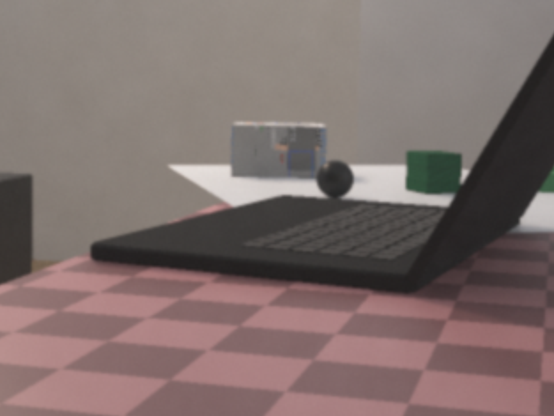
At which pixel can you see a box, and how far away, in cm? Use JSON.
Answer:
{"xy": [277, 149], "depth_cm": 133.8}

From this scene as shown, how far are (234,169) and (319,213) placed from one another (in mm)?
425

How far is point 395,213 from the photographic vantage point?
933 mm

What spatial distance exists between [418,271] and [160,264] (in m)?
0.180

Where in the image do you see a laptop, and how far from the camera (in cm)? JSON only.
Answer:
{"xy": [399, 232], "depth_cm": 82.0}

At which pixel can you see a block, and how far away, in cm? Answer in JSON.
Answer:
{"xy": [432, 172], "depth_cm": 119.3}

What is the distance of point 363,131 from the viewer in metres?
1.861

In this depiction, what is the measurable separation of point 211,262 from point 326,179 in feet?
1.413

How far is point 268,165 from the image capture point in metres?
1.341

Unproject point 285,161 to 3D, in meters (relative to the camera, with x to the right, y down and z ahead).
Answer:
(0.011, -0.058, 1.340)

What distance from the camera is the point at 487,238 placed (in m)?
0.835

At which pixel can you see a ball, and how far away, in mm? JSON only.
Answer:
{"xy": [335, 179], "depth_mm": 1122}

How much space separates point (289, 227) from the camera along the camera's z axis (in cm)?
84.2

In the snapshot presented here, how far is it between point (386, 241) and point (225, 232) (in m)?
0.122

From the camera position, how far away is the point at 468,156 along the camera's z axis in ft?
5.970

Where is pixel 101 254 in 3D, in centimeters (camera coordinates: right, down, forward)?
(-12.1, 3.2, 74.3)

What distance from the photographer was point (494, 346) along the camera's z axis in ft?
1.774

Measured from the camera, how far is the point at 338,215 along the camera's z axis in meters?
0.913
